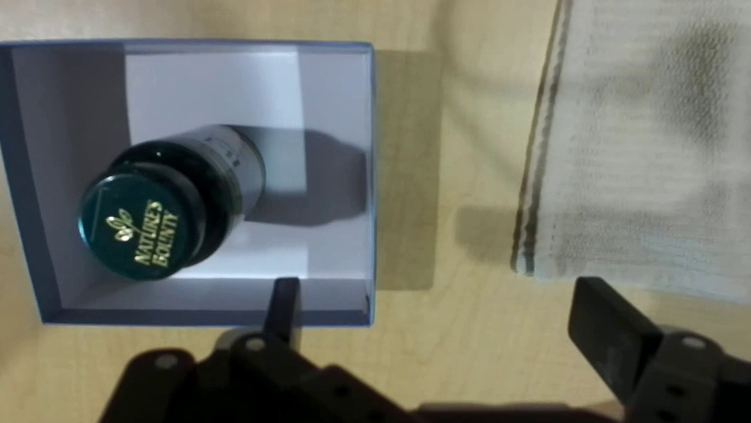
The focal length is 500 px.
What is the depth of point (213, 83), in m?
0.252
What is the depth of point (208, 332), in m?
0.297
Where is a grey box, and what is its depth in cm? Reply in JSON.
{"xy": [91, 96], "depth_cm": 25.4}
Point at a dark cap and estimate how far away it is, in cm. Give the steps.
Pixel: (142, 207)
Edges: (96, 257), (191, 183)
Size in pixels = √((191 − 96)² + (257 − 183)²) = 120 px
Physical size ≈ 4.0 cm
Distance = focal length × physical size ÷ size in pixels = 500 × 4.0 ÷ 120 = 16.7 cm
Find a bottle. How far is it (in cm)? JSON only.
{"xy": [176, 192], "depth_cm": 16.1}
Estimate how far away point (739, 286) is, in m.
0.278
